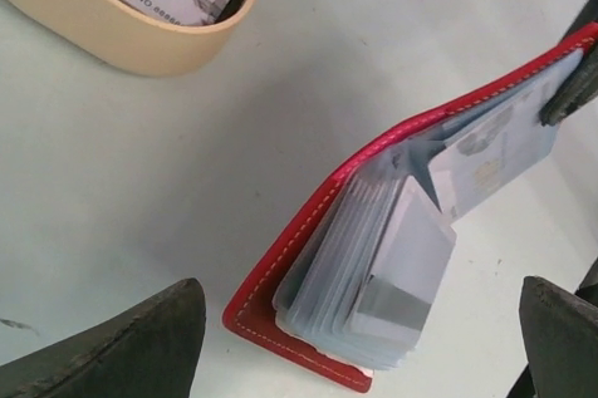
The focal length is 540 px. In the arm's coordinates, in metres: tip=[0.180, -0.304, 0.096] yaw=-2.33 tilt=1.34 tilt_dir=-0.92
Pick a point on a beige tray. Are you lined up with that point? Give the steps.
Beige tray: pixel (155, 48)
Going straight down, the gripper lands at: (320, 307)
Offset right in the picture ≈ -0.055 m
Offset up in the picture ≈ 0.099 m
Picture right, in the arm's axes = (cos(yaw), sin(yaw)) = (cos(-2.33), sin(-2.33)) = (-0.688, -0.725)
Picture up, in the arm's axes = (-sin(yaw), cos(yaw)) = (0.725, -0.688)
Move = offset right · picture right + offset up · picture up = -0.055 · (-0.688, -0.725) + 0.099 · (0.725, -0.688) = (0.110, -0.028) m
Target = tip + move = (0.180, -0.304) + (0.110, -0.028) = (0.290, -0.332) m
Length of the move = √(0.110² + (-0.028)²) = 0.114 m
Lined up (within 0.02 m)? 0.114 ≥ 0.02, so no
